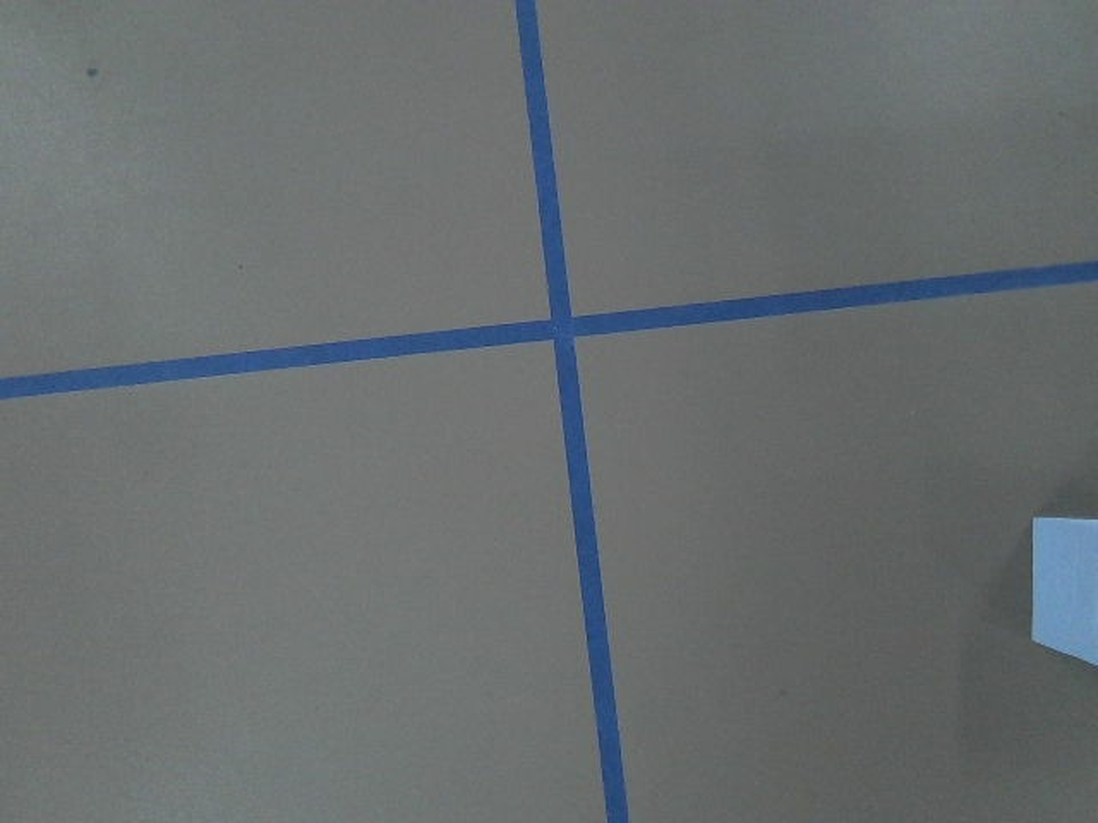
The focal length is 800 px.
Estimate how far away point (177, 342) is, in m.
0.387
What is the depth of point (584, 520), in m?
0.384
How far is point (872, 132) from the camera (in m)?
0.397
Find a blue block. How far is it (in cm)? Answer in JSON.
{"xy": [1066, 540], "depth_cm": 35.8}
